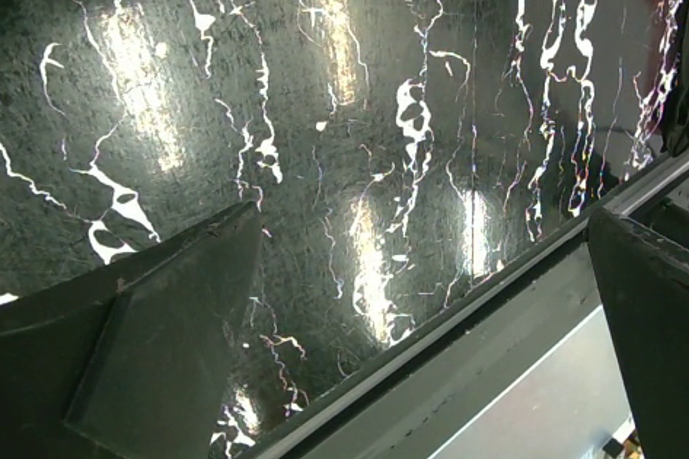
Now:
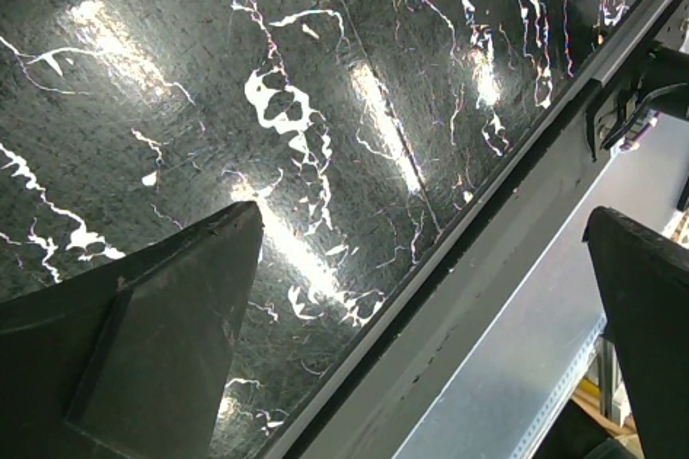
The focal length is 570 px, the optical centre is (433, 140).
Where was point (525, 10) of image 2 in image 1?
[581, 124]
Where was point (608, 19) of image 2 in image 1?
[636, 162]
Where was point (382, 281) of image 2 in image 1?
[417, 310]
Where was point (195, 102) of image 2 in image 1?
[368, 83]
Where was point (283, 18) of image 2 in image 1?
[437, 51]
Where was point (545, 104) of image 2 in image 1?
[575, 212]
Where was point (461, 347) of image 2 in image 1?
[449, 423]
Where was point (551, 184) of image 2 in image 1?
[562, 291]
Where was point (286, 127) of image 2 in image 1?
[409, 132]
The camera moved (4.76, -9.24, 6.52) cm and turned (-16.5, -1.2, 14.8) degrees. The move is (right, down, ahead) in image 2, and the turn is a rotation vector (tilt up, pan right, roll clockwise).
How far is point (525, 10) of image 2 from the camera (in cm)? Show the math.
Same point in image 1: (581, 124)
Lens distortion: small
With the camera's turn undone = (581, 124) rotated by (16.5, 1.2, -14.8) degrees = (572, -88)
Parallax in y = -88 - 10 = -98 px
Pixels from centre = -88 - 140 = -228 px
Depth = (focal length * move down - pixels from centre * move ahead) / parallax = (570 * (-9.24) - (-228) * 6.52) / (-98) = (-5266.8 - (-1486.56)) / (-98) = -3780.24 / (-98) = 38.6 cm
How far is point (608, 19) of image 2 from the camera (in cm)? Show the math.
Same point in image 1: (636, 162)
Lens distortion: small
With the camera's turn undone = (636, 162) rotated by (16.5, 1.2, -14.8) degrees = (636, -62)
Parallax in y = -62 - 19 = -81 px
Pixels from centre = -62 - 140 = -202 px
Depth = (focal length * move down - pixels from centre * move ahead) / parallax = (570 * (-9.24) - (-202) * 6.52) / (-81) = (-5266.8 - (-1317.04)) / (-81) = -3949.76 / (-81) = 48.8 cm
